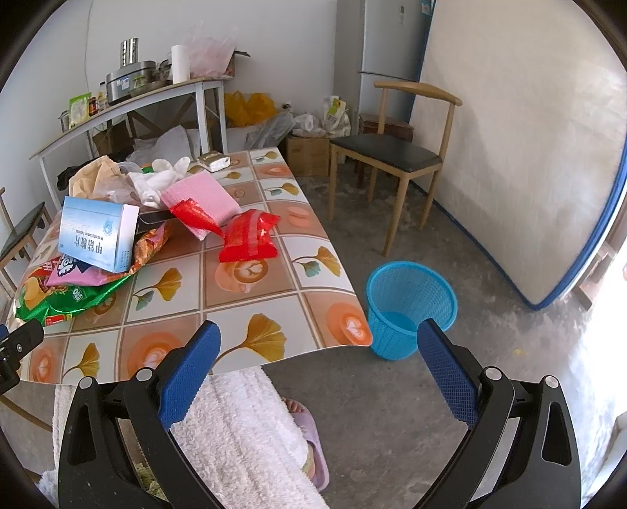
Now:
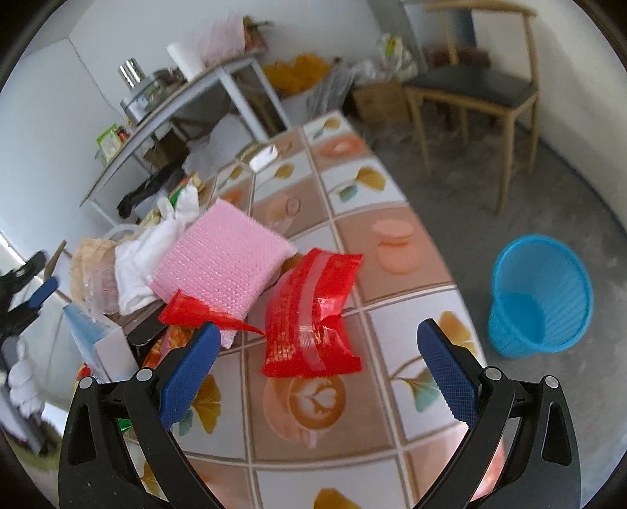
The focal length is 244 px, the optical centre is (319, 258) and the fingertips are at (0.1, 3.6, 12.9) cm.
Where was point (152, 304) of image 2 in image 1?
[158, 206]
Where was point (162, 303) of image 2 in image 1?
[165, 208]
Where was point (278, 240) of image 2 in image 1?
[234, 201]
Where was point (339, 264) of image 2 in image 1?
[268, 216]
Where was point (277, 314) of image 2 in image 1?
[234, 227]
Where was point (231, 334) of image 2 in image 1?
[205, 233]
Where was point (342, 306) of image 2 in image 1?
[268, 231]
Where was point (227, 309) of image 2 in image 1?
[210, 217]
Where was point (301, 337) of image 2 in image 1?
[249, 234]
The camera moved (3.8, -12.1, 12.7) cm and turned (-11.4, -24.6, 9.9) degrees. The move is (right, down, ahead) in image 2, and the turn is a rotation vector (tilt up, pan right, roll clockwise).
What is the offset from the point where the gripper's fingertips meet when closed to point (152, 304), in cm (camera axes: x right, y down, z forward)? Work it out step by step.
Match in image 1: (158, 206)
Lens distortion: too large to triangulate
Depth by eye ≈ 15.1 cm
Right of the camera ≈ -12.8 cm
Down from the camera ≈ 3.5 cm
Offset = (right, down, depth) − fingertips = (-12.8, 3.5, 15.1) − (0.1, 3.6, 12.9) = (-12.9, -0.1, 2.2) cm
Between the fingers? no
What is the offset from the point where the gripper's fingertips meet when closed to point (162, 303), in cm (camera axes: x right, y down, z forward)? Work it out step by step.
Match in image 1: (165, 208)
Lens distortion: too large to triangulate
Depth by eye ≈ 15.5 cm
Right of the camera ≈ -12.0 cm
Down from the camera ≈ 3.5 cm
Offset = (right, down, depth) − fingertips = (-12.0, 3.5, 15.5) − (0.1, 3.6, 12.9) = (-12.1, -0.1, 2.6) cm
Between the fingers? no
